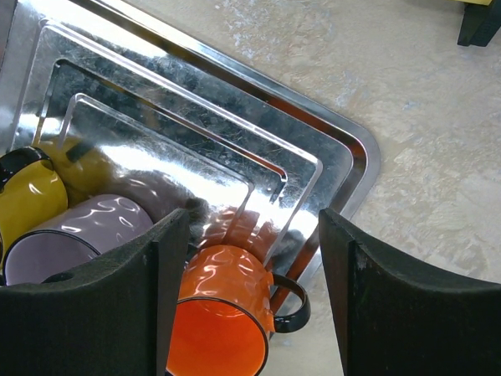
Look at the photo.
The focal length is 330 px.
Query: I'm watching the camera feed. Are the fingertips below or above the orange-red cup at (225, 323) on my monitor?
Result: Above
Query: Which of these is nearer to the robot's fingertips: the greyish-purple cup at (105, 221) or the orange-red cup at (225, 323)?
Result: The greyish-purple cup
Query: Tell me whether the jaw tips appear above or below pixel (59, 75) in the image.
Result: Below
